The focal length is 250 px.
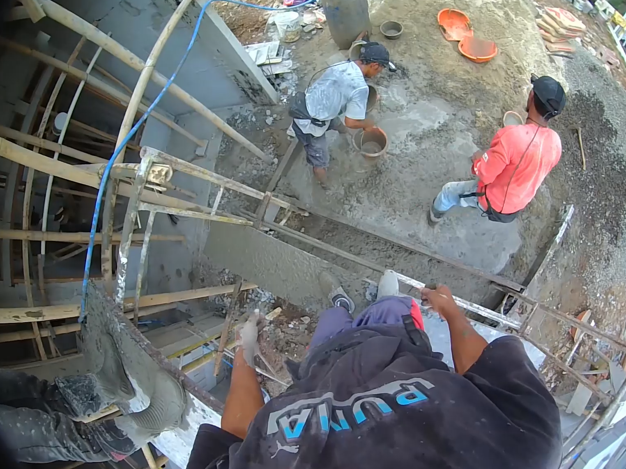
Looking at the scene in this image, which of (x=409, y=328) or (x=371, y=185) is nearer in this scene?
(x=409, y=328)

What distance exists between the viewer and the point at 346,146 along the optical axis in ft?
7.41

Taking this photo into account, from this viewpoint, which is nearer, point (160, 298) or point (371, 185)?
point (160, 298)

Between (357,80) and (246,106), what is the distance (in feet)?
6.20

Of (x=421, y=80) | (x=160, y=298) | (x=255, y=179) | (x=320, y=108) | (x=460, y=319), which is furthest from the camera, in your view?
(x=255, y=179)

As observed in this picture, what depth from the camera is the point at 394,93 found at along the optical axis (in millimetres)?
2097

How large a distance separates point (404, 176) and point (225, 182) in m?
1.51

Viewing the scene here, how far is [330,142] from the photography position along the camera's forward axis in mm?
2255

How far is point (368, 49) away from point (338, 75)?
10.14 inches

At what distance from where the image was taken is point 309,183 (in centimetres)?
217.5

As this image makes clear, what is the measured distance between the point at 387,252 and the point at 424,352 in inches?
71.53

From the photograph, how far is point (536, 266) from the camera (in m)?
1.57

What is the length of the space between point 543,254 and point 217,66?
3593 millimetres

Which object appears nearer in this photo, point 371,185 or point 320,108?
point 320,108

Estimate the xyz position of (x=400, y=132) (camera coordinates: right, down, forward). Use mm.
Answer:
(794, -933, 2085)

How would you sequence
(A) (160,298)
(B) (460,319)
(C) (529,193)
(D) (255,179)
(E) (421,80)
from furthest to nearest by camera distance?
(D) (255,179) > (E) (421,80) > (A) (160,298) > (C) (529,193) > (B) (460,319)

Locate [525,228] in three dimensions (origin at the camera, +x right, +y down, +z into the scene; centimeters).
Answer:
(190.5, -3.8, 167.6)

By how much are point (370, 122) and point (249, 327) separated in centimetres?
155.5

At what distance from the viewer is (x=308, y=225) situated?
2.42m

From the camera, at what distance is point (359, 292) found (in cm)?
132.2

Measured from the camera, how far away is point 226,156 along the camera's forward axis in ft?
8.99

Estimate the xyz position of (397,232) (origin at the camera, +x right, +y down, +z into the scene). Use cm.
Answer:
(67.2, -1.7, 194.4)

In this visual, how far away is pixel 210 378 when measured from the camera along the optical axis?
197.8cm
